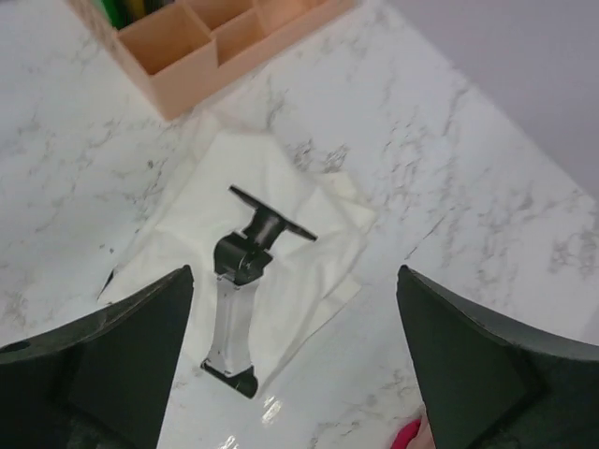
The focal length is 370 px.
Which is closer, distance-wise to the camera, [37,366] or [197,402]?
[37,366]

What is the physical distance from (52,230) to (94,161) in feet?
0.299

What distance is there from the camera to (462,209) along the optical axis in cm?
48.1

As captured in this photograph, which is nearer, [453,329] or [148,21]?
[453,329]

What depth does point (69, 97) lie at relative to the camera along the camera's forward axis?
44.4cm

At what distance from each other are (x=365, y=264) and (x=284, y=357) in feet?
0.476

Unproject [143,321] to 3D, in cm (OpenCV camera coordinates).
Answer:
(-4.4, 2.8, 10.5)

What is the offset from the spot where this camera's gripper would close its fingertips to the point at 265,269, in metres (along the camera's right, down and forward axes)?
(-0.034, 0.028, 0.252)

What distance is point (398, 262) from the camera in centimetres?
45.1

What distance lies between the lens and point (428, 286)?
11.9cm

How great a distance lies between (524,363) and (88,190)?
458 mm

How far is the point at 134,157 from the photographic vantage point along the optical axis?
0.437m

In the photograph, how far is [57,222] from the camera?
407 millimetres

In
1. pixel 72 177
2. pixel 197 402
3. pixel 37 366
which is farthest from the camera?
pixel 72 177

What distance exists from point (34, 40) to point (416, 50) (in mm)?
511

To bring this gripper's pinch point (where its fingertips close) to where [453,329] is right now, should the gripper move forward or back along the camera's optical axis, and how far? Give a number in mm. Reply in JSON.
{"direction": "back", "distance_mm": 51}

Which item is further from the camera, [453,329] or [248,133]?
[248,133]

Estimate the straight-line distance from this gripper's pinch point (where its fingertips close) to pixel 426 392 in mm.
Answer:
63

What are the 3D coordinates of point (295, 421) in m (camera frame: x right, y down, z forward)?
(-0.003, 0.211, 0.392)

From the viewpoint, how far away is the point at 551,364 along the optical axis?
60 millimetres

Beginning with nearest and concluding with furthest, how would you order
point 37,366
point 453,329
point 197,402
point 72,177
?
point 37,366, point 453,329, point 197,402, point 72,177

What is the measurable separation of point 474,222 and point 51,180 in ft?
1.712

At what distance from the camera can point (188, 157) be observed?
447 mm

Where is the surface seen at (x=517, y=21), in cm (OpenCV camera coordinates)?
(26.3, -24.5, 43.4)

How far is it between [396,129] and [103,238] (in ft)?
1.284

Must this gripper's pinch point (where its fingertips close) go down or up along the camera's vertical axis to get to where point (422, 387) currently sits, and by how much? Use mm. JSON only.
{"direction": "down", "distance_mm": 35}

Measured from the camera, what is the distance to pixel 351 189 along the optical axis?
0.466 meters
